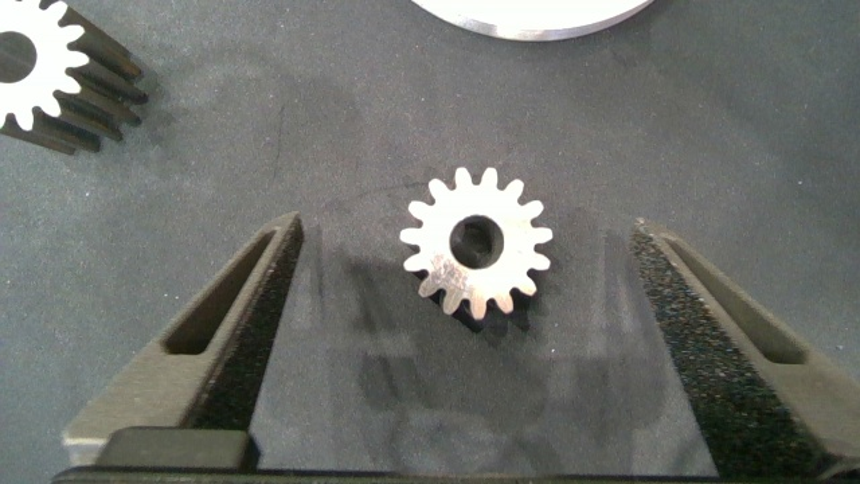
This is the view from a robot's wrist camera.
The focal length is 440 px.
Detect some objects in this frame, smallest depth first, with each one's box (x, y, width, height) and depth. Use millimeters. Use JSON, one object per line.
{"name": "silver metal gear", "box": [0, 0, 146, 153], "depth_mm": 119}
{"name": "silver metal gear", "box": [400, 168, 152, 152], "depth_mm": 143}

